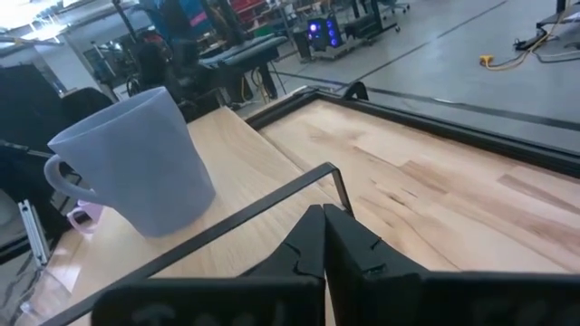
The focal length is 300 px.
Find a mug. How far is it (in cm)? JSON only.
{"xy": [128, 148], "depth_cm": 18.8}
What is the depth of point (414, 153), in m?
0.454
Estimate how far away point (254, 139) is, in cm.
33.5
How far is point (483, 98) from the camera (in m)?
2.206
